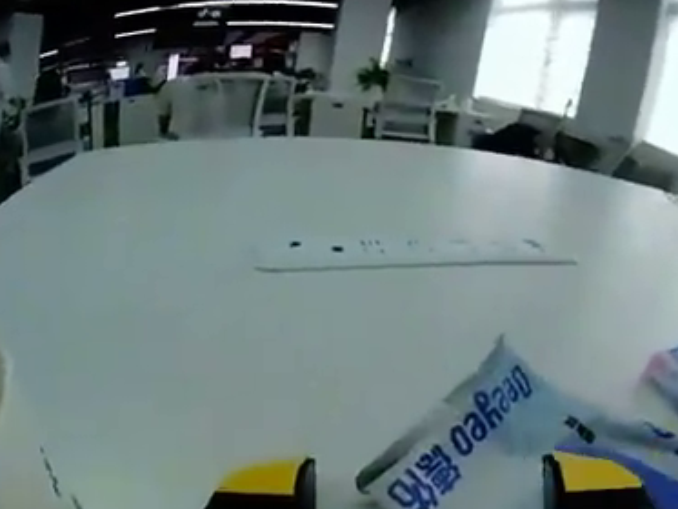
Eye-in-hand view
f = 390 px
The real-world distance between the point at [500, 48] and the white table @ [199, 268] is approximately 430.4 cm.
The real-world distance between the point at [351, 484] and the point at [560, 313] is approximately 19.4 cm.
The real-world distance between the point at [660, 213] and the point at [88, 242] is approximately 97.8 cm.
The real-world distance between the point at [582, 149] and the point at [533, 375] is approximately 251.0 cm.
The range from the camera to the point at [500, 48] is 347.7 cm.
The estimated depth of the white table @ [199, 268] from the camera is 26.7 cm.
